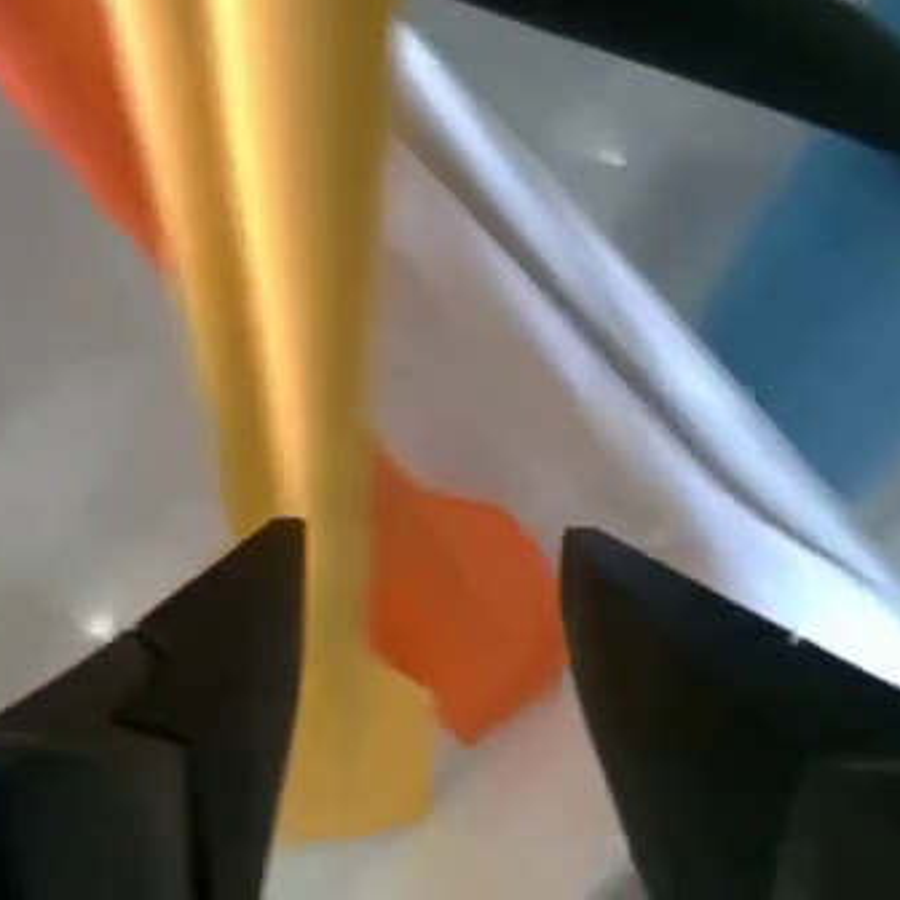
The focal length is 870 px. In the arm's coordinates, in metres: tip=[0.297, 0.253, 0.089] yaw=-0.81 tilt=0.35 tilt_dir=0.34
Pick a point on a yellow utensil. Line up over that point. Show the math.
Yellow utensil: at (269, 338)
Going straight down, the gripper lands at: (363, 516)
Offset right in the picture: about -0.021 m
Offset up in the picture: about 0.031 m
Picture right, in the arm's axes = (cos(yaw), sin(yaw)) = (cos(-0.81), sin(-0.81)) = (0.689, -0.724)
Picture up, in the arm's axes = (-sin(yaw), cos(yaw)) = (0.724, 0.689)
Move = offset right * picture right + offset up * picture up = -0.021 * (0.689, -0.724) + 0.031 * (0.724, 0.689) = (0.008, 0.037) m
New position = tip + move = (0.297, 0.253) + (0.008, 0.037) = (0.305, 0.290) m
Distance to move = sqrt(0.008^2 + 0.037^2) = 0.038 m
Already lined up (within 0.02 m)? 0.038 >= 0.02, so no
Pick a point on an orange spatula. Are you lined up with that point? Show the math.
Orange spatula: at (445, 593)
Going straight down, the gripper lands at: (363, 516)
Offset right in the picture: about 0.017 m
Offset up in the picture: about -0.017 m
Picture right, in the arm's axes = (cos(yaw), sin(yaw)) = (cos(-0.81), sin(-0.81)) = (0.689, -0.724)
Picture up, in the arm's axes = (-sin(yaw), cos(yaw)) = (0.724, 0.689)
Move = offset right * picture right + offset up * picture up = 0.017 * (0.689, -0.724) + (-0.017) * (0.724, 0.689) = (-0.001, -0.024) m
New position = tip + move = (0.297, 0.253) + (-0.001, -0.024) = (0.296, 0.229) m
Distance to move = sqrt((-0.001)^2 + (-0.024)^2) = 0.024 m
Lined up (within 0.02 m)? 0.024 >= 0.02, so no
